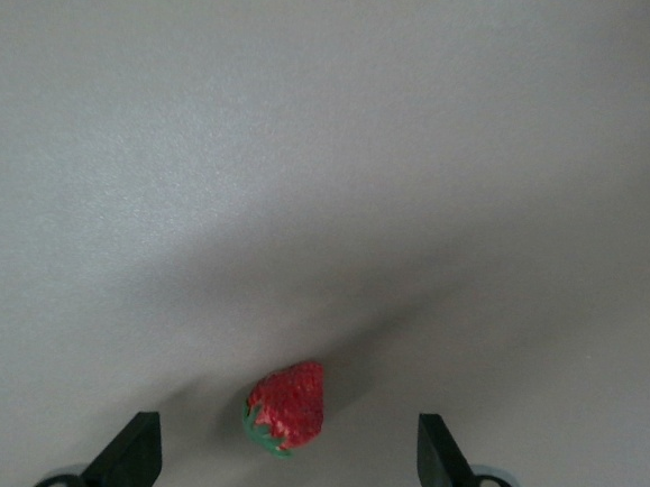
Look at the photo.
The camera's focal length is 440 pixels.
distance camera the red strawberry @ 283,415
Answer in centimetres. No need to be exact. 17
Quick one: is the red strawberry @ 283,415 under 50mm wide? yes
